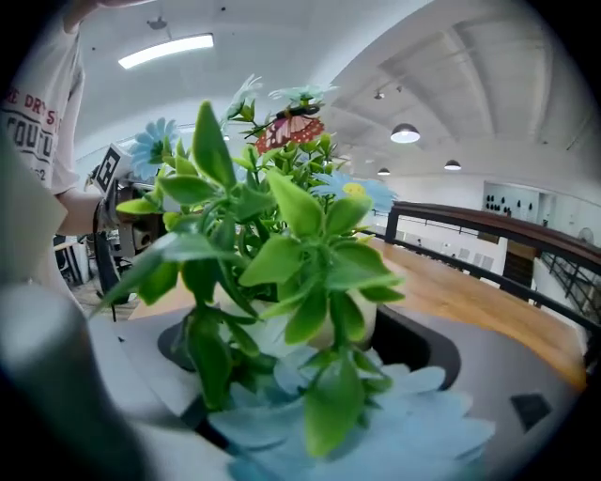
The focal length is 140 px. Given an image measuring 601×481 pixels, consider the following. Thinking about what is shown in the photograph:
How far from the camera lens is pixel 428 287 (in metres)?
0.312

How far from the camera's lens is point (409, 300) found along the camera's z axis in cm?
28.3

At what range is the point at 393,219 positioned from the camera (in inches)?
30.18

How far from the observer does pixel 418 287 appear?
32.1cm

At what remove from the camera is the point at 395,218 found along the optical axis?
75.6 cm

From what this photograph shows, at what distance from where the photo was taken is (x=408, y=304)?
0.270m

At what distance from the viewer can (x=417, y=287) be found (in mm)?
326

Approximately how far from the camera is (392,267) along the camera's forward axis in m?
0.448
